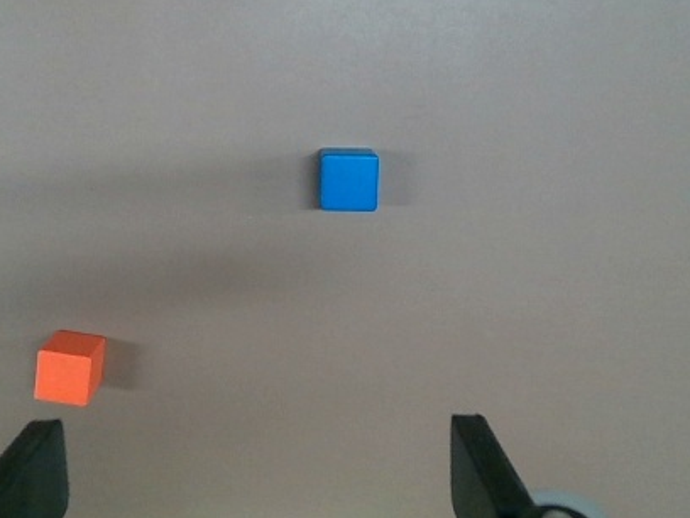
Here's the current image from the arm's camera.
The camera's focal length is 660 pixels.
If the orange-red cube near (70, 359) and the blue block near (349, 173) traded places, would the orange-red cube near (70, 359) then be on the right or left of the blue block near (349, 173) in the photo?
[A] left
[B] right
-> B
If the orange-red cube near (70, 359) were pushed to the right in the image, would it end up nearer the photo's centre?
[A] yes
[B] no
-> A
With pixel rows counted downward from the top edge, which has the smaller row number, the blue block near (349, 173) or the orange-red cube near (70, 359)?
[A] the orange-red cube
[B] the blue block
-> B
